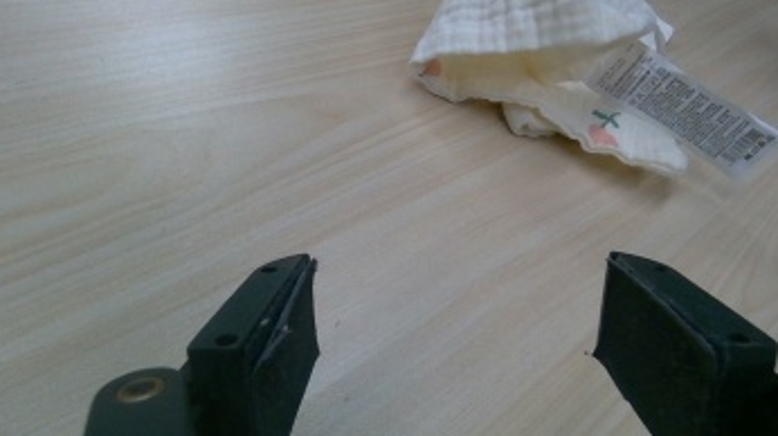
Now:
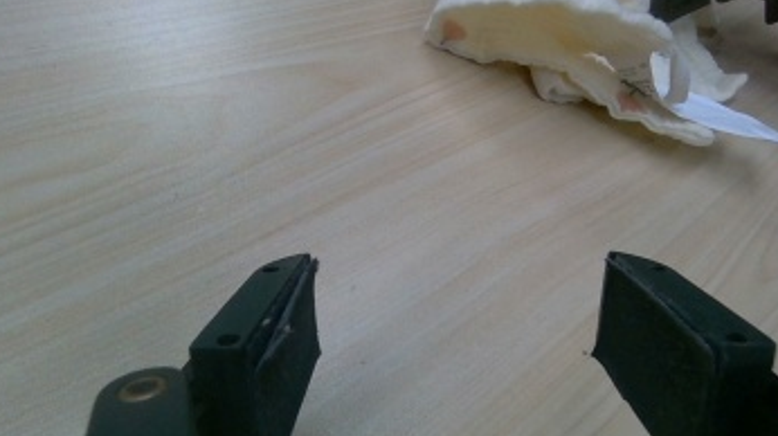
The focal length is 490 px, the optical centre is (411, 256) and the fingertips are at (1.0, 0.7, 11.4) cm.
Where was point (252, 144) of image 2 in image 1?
[240, 178]
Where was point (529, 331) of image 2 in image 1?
[514, 365]
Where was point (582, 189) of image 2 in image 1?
[561, 224]
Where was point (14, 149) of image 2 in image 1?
[0, 184]
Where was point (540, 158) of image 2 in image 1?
[519, 193]
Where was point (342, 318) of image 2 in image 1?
[330, 351]
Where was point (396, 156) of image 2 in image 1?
[382, 189]
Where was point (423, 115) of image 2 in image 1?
[409, 149]
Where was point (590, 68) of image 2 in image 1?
[560, 101]
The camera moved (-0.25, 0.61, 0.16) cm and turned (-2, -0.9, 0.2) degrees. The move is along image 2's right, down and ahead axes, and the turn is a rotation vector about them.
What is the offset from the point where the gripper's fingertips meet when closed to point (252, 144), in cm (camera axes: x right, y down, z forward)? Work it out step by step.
Same point in image 1: (240, 178)
Lens distortion: small
With the camera's turn undone = (240, 178) rotated by (2, 0.9, -0.2) degrees = (247, 161)
Shift in y = 161 - 144 = 17 px
Pixels from centre = 161 - 256 = -95 px
Depth = (focal length * move down - pixels from centre * move ahead) / shift = (490 * 0.61 - (-95) * 0.16) / 17 = (298.9 - (-15.2)) / 17 = 314.1 / 17 = 18.5 cm
Right of the camera = (x - centre x) * depth / focal length = (252 - 411) * 18.5 / 490 = -6.0 cm
Down from the camera = (y - centre y) * depth / focal length = (144 - 256) * 18.5 / 490 = -4.2 cm
Offset = (right, down, depth) - fingertips = (-6.0, -4.2, 18.5) - (1.0, 0.7, 11.4) = (-7.0, -4.9, 7.1) cm
Between the fingers? no
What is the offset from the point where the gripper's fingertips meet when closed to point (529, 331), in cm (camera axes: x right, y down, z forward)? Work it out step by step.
Same point in image 1: (514, 365)
Lens distortion: small
With the camera's turn undone = (514, 365) rotated by (2, 0.9, -0.2) degrees = (522, 347)
Shift in y = 347 - 331 = 16 px
Pixels from centre = 347 - 256 = 91 px
Depth = (focal length * move down - pixels from centre * move ahead) / shift = (490 * 0.61 - 91 * 0.16) / 16 = (298.9 - 14.56) / 16 = 284.34 / 16 = 17.8 cm
Right of the camera = (x - centre x) * depth / focal length = (529 - 411) * 17.8 / 490 = 4.3 cm
Down from the camera = (y - centre y) * depth / focal length = (331 - 256) * 17.8 / 490 = 2.7 cm
Offset = (right, down, depth) - fingertips = (4.3, 2.7, 17.8) - (1.0, 0.7, 11.4) = (3.3, 2.0, 6.4) cm
Between the fingers? no
